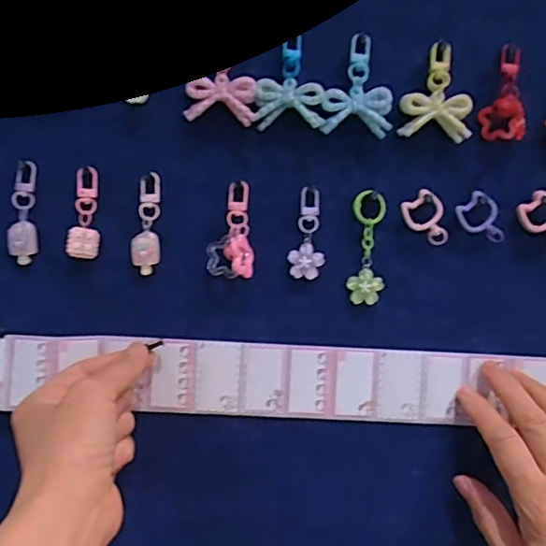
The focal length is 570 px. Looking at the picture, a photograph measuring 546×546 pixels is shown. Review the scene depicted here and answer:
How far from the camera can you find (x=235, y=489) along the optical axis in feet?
1.314

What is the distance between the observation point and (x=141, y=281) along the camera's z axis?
392mm

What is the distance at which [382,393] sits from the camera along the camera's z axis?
0.405m

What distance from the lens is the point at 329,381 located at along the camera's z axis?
403mm

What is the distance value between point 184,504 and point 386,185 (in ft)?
0.870

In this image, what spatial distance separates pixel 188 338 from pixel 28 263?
4.76 inches

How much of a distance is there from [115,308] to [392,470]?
8.92 inches

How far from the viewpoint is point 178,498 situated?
0.399 metres

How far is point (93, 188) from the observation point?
15.05 inches

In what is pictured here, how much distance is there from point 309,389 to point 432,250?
0.430 feet

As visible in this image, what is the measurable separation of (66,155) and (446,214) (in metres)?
0.263

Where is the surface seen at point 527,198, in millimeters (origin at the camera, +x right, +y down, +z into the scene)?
(177, -52, 394)

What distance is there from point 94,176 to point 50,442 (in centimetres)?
17.5

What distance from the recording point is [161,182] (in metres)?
0.387

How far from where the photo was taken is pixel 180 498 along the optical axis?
0.399m

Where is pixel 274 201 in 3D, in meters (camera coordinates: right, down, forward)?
(0.001, -0.050, 0.396)

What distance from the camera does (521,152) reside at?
39.8 centimetres

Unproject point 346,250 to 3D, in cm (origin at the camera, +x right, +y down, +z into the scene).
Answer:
(5.1, -1.6, 39.5)
